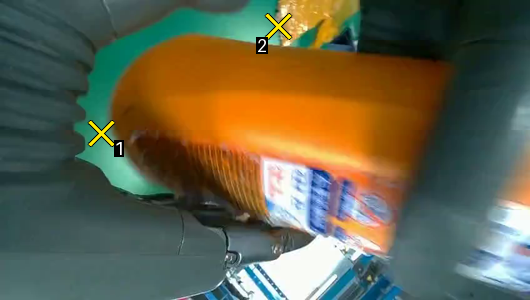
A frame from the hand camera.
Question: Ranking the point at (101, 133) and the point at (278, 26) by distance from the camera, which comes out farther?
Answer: point at (278, 26)

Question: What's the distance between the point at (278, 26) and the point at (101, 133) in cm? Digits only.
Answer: 32.1

